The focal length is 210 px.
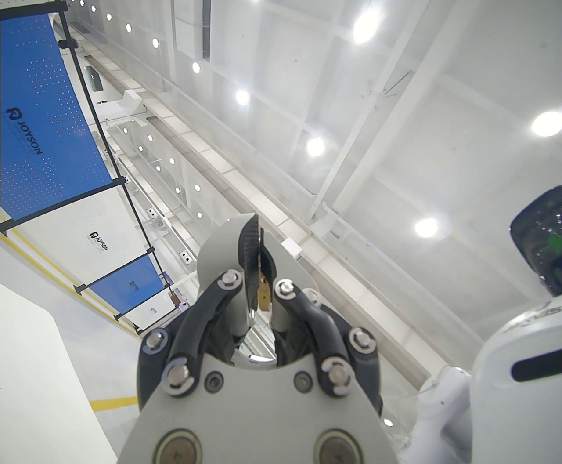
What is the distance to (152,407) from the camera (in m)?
0.06

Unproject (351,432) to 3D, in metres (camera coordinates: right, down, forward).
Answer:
(0.023, 0.052, 0.052)

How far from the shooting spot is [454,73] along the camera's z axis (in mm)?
2204

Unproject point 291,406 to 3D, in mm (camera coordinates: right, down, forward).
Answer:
(8, 49, 58)

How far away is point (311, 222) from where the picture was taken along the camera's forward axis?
4779 millimetres

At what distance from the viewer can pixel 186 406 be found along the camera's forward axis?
0.06 metres

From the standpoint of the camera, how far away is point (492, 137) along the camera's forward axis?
222.0 centimetres

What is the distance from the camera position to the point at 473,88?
216.0 centimetres

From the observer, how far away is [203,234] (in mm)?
7301

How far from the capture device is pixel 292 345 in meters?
0.09

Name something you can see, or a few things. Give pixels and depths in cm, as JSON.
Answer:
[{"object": "key", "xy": [264, 295], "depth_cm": 13.9}]
